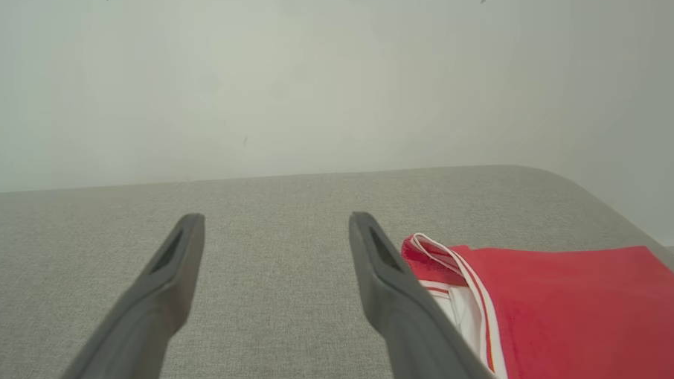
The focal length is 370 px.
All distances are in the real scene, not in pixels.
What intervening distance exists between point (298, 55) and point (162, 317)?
0.531 metres

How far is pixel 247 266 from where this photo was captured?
312 millimetres

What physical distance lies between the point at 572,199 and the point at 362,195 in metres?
0.237

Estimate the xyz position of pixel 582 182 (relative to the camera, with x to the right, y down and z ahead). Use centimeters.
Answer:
(42.7, -1.4, 69.5)

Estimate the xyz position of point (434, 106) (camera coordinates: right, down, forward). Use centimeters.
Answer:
(15.4, -13.4, 60.9)

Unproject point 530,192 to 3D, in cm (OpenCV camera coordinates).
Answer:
(22.5, 0.3, 46.0)

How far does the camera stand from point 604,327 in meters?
0.246

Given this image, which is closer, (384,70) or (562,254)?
(562,254)

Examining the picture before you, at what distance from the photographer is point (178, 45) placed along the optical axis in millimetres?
528

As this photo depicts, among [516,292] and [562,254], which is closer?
[516,292]

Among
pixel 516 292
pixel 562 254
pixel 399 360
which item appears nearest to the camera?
pixel 399 360

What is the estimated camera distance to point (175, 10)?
50.6cm

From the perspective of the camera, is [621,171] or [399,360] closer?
[399,360]

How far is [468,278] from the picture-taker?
0.882ft

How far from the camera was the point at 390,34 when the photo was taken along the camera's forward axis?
552 mm

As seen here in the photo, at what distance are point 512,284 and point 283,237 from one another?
0.191 m

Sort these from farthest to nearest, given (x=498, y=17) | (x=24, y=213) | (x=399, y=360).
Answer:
(x=498, y=17)
(x=24, y=213)
(x=399, y=360)

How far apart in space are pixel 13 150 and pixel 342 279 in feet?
2.156

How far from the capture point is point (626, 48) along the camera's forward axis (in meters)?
0.593

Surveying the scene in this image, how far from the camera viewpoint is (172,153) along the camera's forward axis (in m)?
0.605

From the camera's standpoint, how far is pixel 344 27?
0.541 m

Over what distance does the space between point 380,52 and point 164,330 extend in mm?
551

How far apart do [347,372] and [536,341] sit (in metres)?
0.116
